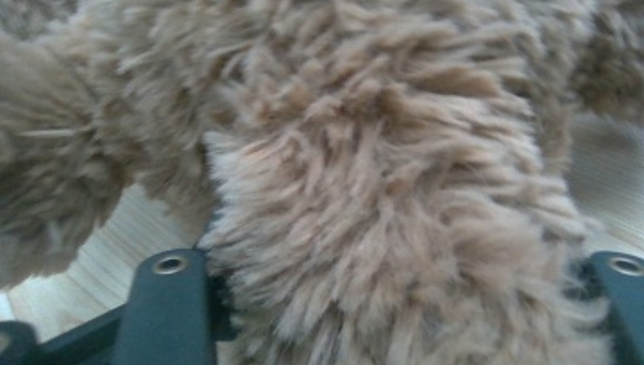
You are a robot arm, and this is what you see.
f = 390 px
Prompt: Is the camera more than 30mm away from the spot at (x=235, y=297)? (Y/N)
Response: Y

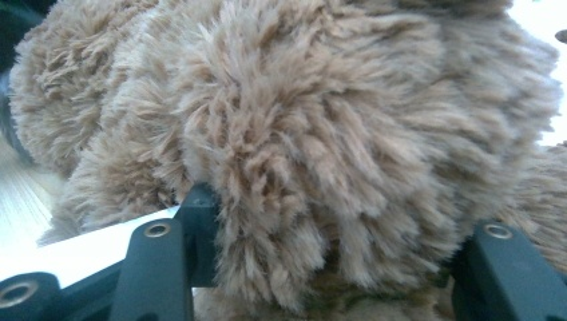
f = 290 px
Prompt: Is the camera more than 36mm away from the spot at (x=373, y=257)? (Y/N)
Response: Y

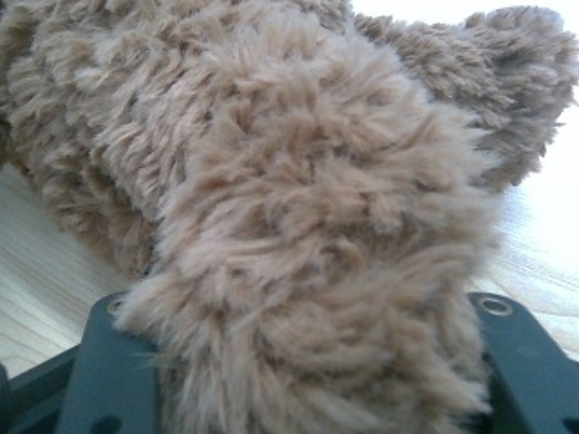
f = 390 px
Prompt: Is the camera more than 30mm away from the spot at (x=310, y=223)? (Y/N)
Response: Y

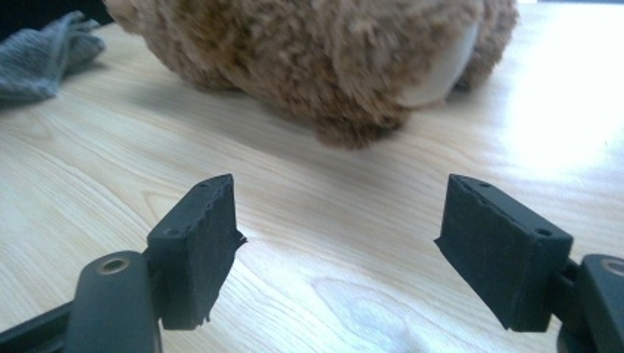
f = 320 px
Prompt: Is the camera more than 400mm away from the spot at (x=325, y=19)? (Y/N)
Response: N

